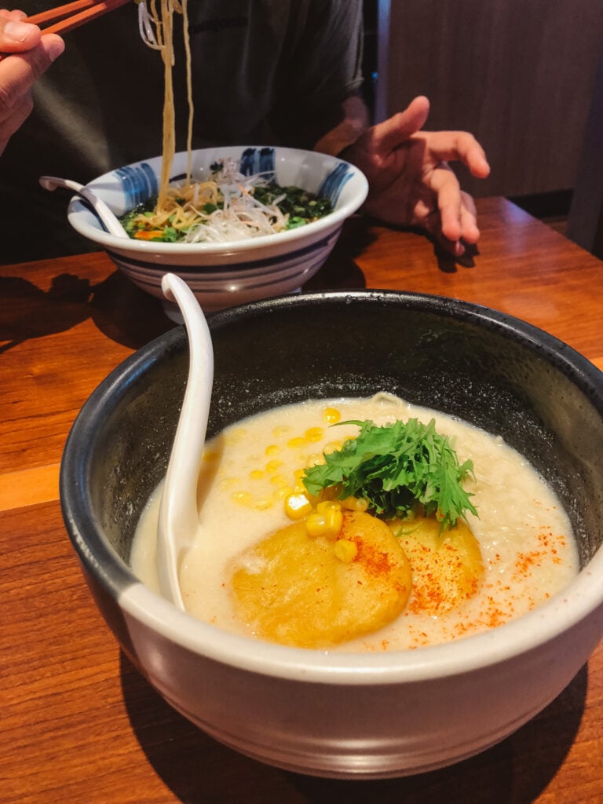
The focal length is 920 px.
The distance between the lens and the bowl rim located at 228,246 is 54.1 centimetres.
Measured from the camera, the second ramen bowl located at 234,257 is 55.0 centimetres away.
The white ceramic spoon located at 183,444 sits 39.9 centimetres from the camera.
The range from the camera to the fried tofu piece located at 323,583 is 36.1 centimetres.
